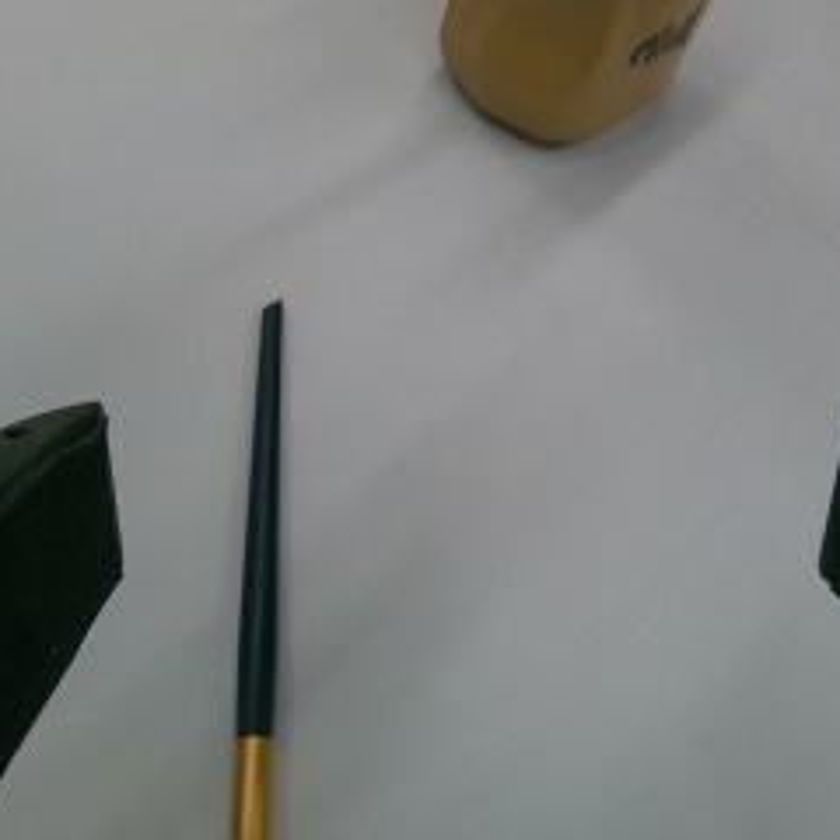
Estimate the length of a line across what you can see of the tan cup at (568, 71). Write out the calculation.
True span ~ 6.9 cm
Edge pixels: (449, 71), (673, 71)
Apparent span = 673 - 449 = 224 px
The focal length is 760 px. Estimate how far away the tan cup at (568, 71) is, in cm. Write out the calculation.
Depth = focal length * true span / apparent span = 760 * 6.9 / 224 = 23.4 cm
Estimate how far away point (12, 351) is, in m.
0.19
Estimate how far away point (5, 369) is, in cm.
18.9
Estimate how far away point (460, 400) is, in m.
0.20
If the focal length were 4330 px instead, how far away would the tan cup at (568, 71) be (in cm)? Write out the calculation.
Depth = focal length * true span / apparent span = 4330 * 6.9 / 224 = 133.4 cm
